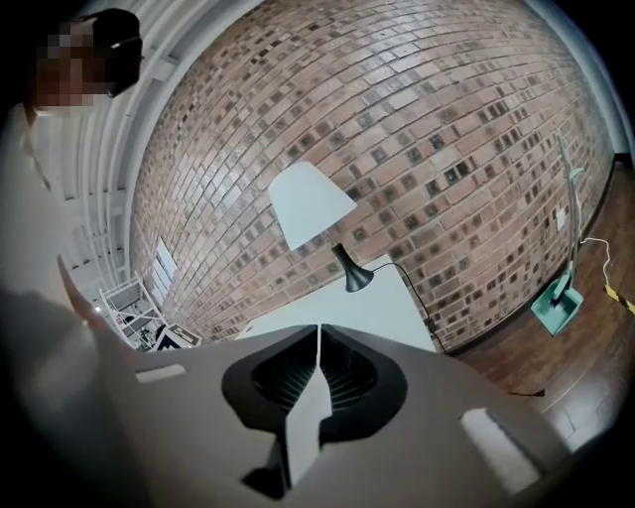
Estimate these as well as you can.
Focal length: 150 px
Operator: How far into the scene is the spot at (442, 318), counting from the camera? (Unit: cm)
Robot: ~51.1 centimeters
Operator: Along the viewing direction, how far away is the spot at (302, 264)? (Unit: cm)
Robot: ~59.3 centimeters
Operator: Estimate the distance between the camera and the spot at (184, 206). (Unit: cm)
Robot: ~67.9 centimeters
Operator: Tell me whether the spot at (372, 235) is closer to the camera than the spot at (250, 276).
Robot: Yes
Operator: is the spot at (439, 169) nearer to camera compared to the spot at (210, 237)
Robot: Yes
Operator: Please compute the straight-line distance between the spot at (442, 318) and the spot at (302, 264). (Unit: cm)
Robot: ~65.5 centimeters
